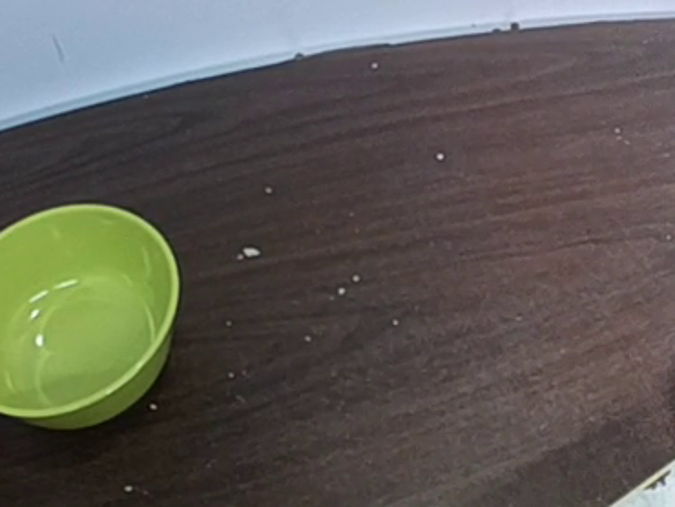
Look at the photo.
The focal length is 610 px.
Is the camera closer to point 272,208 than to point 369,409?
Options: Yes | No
No
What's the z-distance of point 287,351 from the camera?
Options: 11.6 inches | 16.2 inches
11.6 inches
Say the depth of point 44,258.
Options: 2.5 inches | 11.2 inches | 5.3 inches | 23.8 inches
11.2 inches
